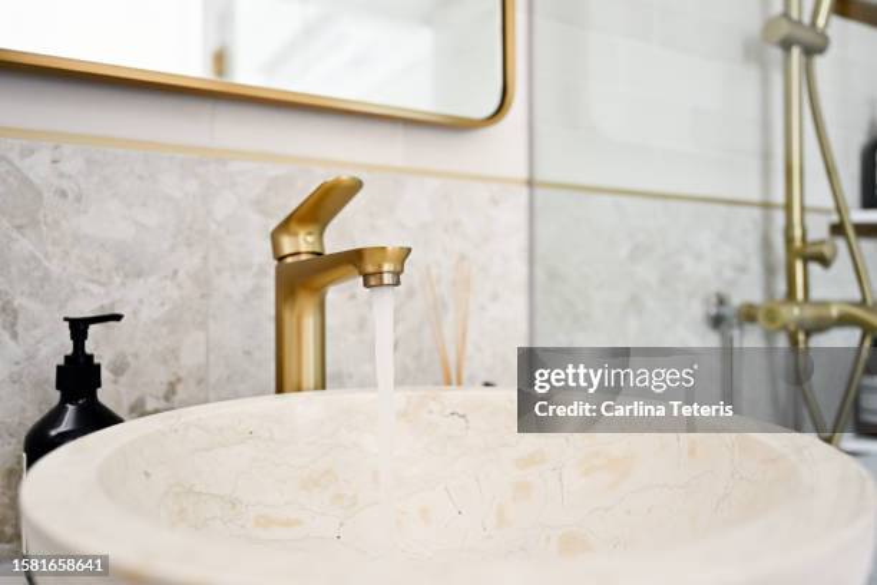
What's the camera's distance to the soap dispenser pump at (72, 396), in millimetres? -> 691 mm
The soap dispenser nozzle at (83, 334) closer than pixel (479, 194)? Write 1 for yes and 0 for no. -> 1
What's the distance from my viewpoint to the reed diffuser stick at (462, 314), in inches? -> 38.2 in
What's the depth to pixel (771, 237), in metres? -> 0.756 m
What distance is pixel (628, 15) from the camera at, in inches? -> 37.0 in
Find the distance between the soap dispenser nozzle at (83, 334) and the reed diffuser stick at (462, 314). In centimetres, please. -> 38.7 cm
